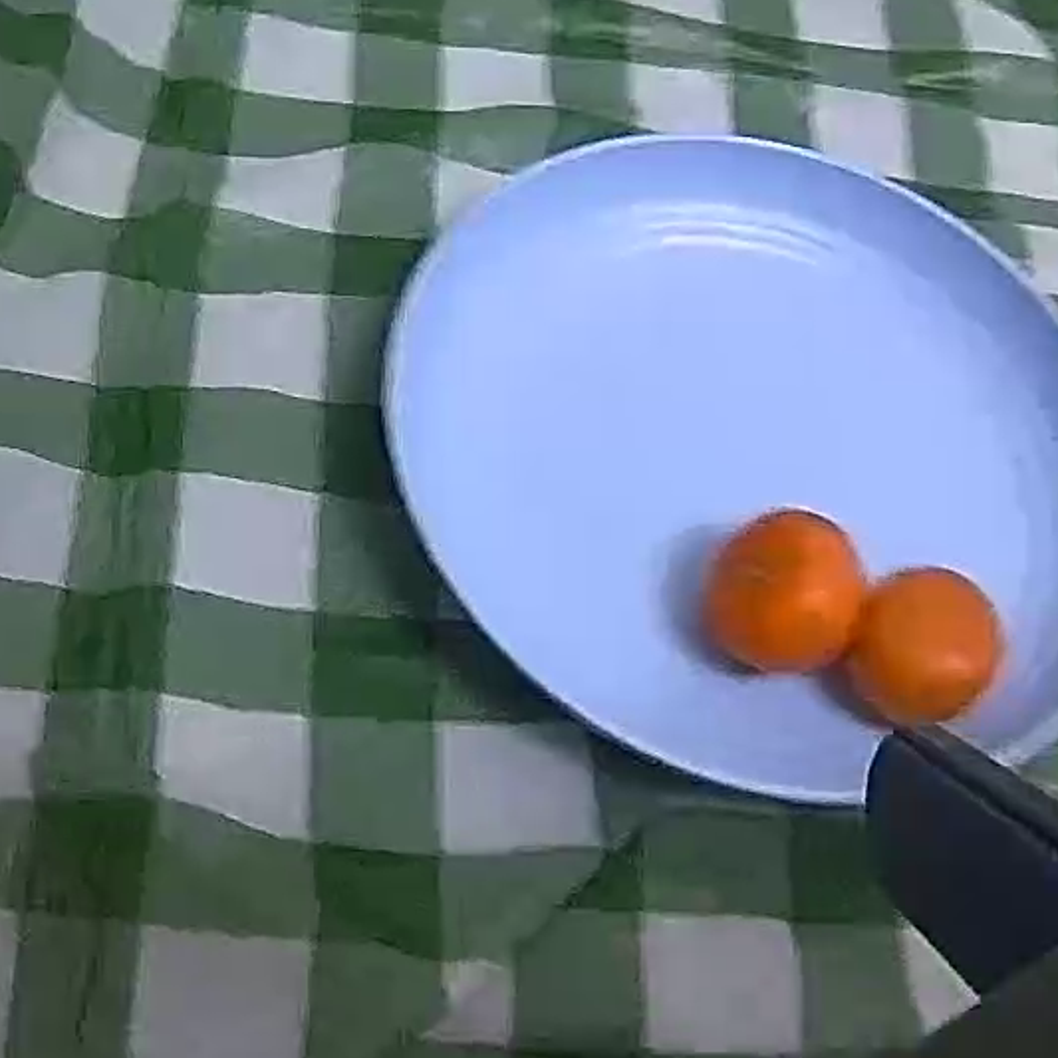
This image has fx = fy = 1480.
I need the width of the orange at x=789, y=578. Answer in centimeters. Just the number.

3.7

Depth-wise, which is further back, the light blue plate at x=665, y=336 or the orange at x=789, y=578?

light blue plate

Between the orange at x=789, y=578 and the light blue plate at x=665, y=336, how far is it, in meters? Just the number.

0.091

